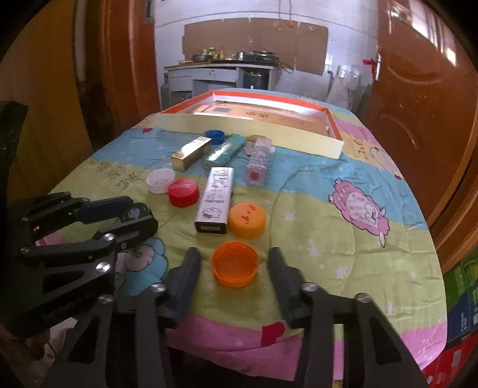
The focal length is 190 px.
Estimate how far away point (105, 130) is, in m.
0.27
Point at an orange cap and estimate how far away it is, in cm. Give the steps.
Pixel: (235, 263)
Edges: (211, 264), (259, 264)
Span in pixels = 259 - 211 = 48 px
True span ~ 3.1 cm
Distance from the camera = focal length * true span / span in pixels = 190 * 3.1 / 48 = 12.3 cm
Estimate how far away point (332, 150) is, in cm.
22.4
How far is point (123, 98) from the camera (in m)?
0.28
